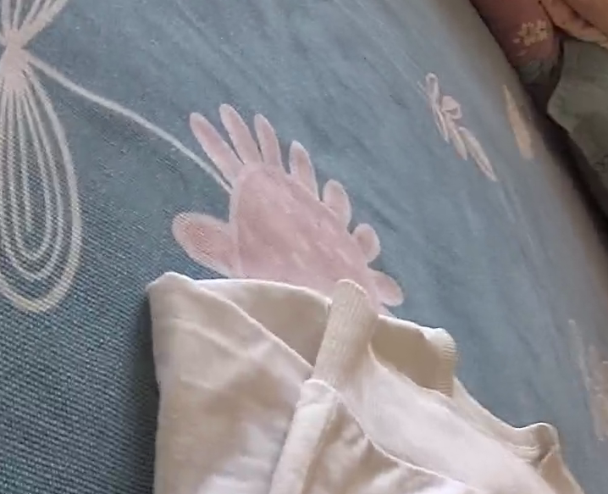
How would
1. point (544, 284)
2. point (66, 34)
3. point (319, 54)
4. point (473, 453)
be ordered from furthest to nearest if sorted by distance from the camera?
point (544, 284), point (319, 54), point (473, 453), point (66, 34)

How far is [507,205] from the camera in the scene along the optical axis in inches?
21.82

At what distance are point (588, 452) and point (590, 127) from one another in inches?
22.47

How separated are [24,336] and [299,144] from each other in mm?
179

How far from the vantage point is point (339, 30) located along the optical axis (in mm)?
396

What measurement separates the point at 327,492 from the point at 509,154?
21.04 inches

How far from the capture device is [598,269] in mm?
887

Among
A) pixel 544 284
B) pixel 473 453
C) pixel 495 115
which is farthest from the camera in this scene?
pixel 495 115

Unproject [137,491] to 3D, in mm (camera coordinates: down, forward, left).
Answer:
(61, 148, 43)

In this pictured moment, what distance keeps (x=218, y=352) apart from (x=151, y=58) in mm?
116

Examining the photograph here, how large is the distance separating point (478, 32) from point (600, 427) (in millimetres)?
544

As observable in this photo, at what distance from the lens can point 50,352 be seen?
0.14 metres

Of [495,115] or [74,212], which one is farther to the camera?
[495,115]

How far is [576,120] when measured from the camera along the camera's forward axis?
2.949 ft

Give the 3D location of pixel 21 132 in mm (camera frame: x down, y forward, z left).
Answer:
(-34, 161, 77)

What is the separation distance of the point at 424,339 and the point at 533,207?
419 mm

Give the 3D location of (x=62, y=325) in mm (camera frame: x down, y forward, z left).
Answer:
(18, 150, 61)

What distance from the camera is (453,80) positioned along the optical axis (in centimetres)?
57.0

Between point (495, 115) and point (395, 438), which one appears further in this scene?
point (495, 115)

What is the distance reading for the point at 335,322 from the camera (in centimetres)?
21.0

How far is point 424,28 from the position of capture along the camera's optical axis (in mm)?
564

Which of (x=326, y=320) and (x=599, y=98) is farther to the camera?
(x=599, y=98)

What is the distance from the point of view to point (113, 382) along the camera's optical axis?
0.513 ft
